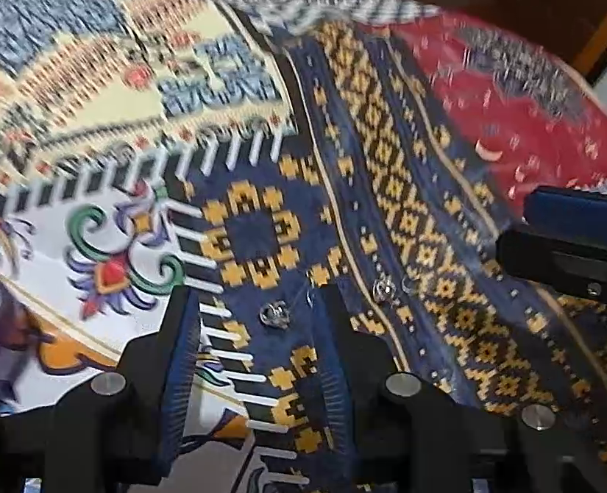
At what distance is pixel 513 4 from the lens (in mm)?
1649

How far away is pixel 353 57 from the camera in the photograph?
8.51 inches

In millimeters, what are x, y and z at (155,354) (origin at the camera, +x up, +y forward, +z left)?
(-24, 91, 31)

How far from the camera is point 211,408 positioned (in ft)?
0.464

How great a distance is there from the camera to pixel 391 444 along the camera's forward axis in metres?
0.073

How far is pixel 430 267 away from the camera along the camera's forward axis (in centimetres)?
20.3

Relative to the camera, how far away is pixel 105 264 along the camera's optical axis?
15.8 cm

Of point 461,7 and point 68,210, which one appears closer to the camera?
point 68,210

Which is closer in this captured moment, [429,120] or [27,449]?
[27,449]

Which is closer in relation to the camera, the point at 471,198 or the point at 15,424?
the point at 15,424

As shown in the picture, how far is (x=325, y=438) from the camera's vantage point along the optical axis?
0.490ft

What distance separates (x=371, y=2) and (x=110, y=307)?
1.247 feet

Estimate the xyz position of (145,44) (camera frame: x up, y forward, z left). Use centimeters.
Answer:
(9.3, 18.6, 7.3)

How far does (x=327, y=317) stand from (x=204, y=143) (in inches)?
3.75

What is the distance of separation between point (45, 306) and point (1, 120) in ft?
0.253

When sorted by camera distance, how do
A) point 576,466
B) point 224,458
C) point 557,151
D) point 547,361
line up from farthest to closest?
point 557,151 → point 547,361 → point 224,458 → point 576,466

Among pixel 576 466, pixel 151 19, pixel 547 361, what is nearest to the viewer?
pixel 576 466

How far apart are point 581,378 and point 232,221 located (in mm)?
159

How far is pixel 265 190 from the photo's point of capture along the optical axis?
0.182 metres

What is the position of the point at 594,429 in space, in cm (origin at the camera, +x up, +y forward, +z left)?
(-8.0, 14.9, -12.2)

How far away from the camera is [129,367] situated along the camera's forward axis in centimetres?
8.7

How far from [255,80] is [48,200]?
0.101m

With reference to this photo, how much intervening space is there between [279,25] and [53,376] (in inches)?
8.11
